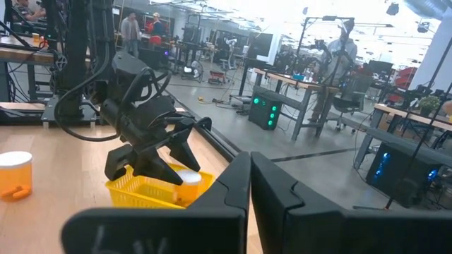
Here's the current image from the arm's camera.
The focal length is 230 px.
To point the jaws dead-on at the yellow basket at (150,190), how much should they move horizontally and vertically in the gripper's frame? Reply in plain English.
In the gripper frame, pointing the fingers straight at the yellow basket at (150,190) calls for a shift of 15.4 cm to the left and 21.2 cm down.
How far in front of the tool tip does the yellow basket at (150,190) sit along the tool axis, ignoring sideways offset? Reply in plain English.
Counting only the direction the gripper points, the yellow basket is ahead of the jaw tips by 26.8 cm.
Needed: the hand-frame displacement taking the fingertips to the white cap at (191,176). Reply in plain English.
Your fingertips get to the white cap at (191,176) if you move the hand 6.9 cm to the left, 16.3 cm down and 24.0 cm forward.
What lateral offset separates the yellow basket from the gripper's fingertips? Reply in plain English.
The off-center distance of the yellow basket from the gripper centerline is 15.4 cm to the left.
